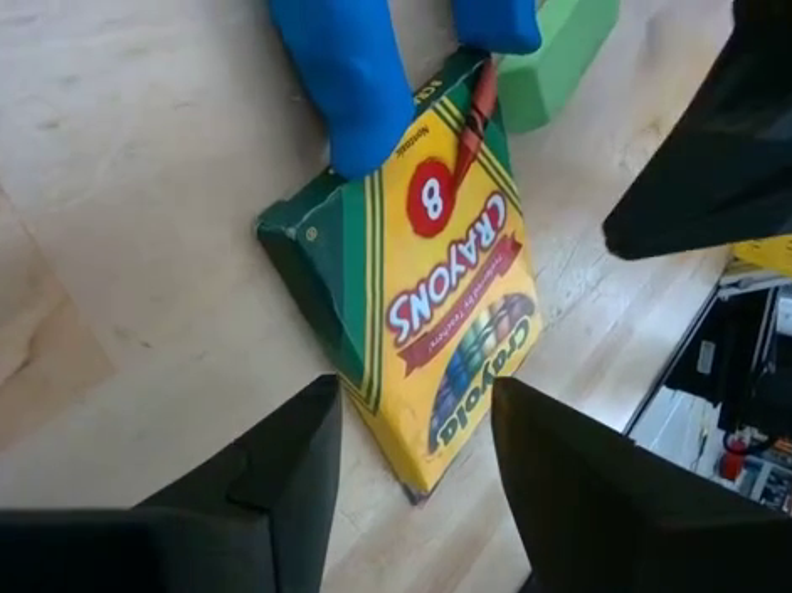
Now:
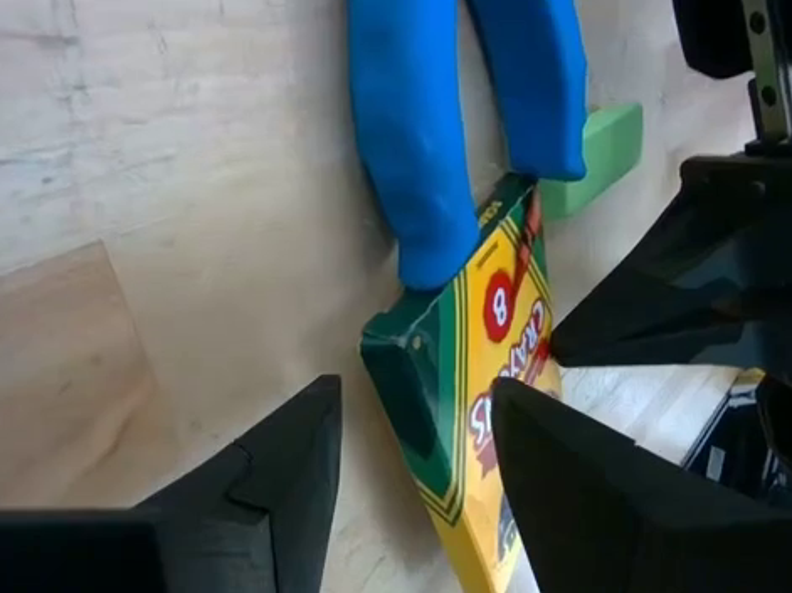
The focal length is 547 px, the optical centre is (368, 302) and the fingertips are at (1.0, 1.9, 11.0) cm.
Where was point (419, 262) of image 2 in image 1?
[351, 147]
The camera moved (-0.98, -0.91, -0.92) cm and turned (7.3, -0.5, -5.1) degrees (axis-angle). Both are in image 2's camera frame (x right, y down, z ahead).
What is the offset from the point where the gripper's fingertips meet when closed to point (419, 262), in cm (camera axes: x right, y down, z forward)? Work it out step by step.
Same point in image 1: (351, 147)
Lens distortion: small
With the camera's turn undone = (351, 147) rotated by (-7.3, 0.5, 5.1) degrees = (367, 219)
Shift in x = 367 - 419 = -52 px
Pixels from centre = 367 - 368 = -1 px
Depth = (focal length * move right - pixels from centre * move ahead) / shift = (547 * (-0.98) - (-1) * (-0.92)) / (-52) = (-536.06 - 0.92) / (-52) = -536.98 / (-52) = 10.3 cm
Right of the camera = (x - centre x) * depth / focal length = (419 - 368) * 10.3 / 547 = 1.0 cm
Down from the camera = (y - centre y) * depth / focal length = (262 - 302) * 10.3 / 547 = -0.8 cm
From the fingertips = (right, down, depth) - fingertips = (1.0, -0.8, 10.3) - (1.0, 1.9, 11.0) = (0.0, -2.7, -0.7) cm
Between the fingers? no
